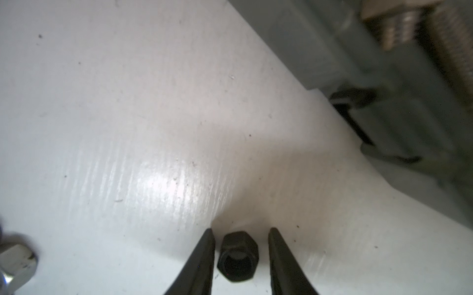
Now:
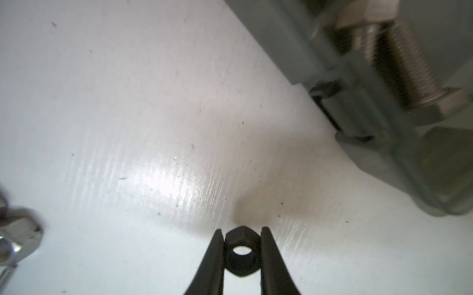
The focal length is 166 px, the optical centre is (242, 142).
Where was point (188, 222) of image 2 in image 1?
[191, 248]
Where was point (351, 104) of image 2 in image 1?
[393, 117]
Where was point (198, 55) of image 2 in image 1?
[197, 61]
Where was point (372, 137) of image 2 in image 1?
[422, 158]
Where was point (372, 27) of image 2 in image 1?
[410, 14]
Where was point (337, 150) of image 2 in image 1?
[363, 164]
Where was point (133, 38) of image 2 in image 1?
[123, 46]
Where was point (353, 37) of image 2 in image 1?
[383, 28]
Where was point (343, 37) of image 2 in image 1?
[372, 30]
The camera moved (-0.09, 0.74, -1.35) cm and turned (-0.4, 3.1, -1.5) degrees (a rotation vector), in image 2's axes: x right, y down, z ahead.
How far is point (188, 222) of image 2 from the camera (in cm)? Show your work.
Same point in image 1: (191, 248)
Lens distortion: small, but non-square pixels can throw off triangulation
Estimated depth ≈ 11.1 cm
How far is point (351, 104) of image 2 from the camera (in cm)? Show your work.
Same point in image 1: (393, 117)
Lens distortion: small
With the camera's turn undone = (393, 117) rotated by (0.4, -3.1, 1.5) degrees = (378, 121)
Disparity in x = 378 - 351 = 27 px
Pixels from centre = 378 - 242 = 136 px
Depth = (focal length · move right - pixels from centre · move ahead) / disparity = (166 · (-0.09) - 136 · (-1.35)) / 27 = (-14.94 - (-183.6)) / 27 = 168.66 / 27 = 6.2 cm
